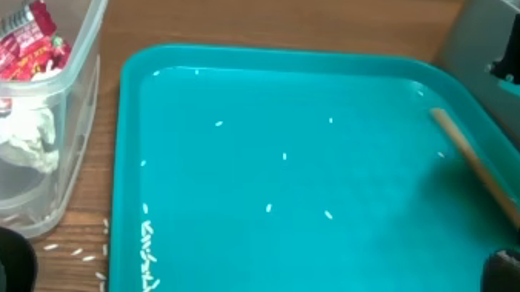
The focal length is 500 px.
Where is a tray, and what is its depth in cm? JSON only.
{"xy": [296, 177], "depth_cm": 34.2}
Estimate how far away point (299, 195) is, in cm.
32.8
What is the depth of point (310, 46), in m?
0.499
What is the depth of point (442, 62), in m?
0.511
